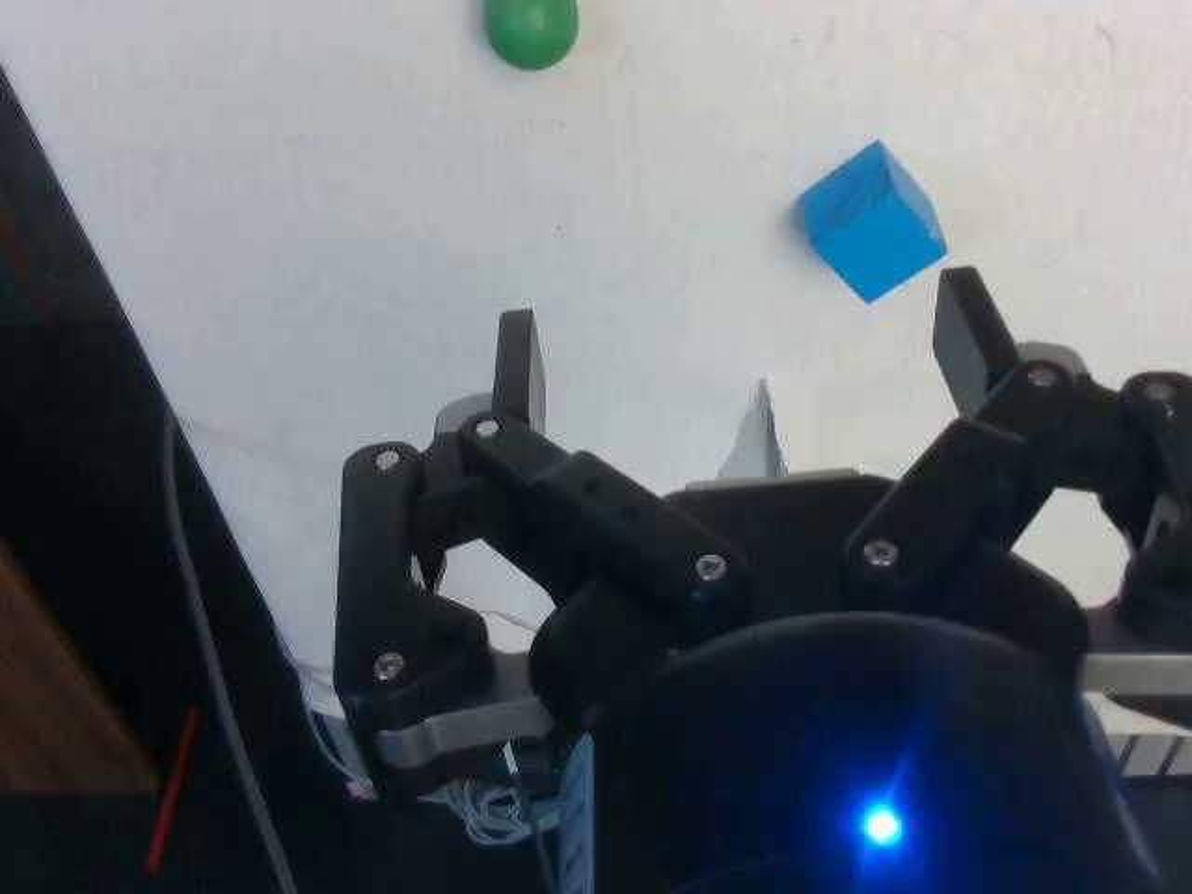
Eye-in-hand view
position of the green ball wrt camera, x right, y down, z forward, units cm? -3.0, -19.2, 50.3
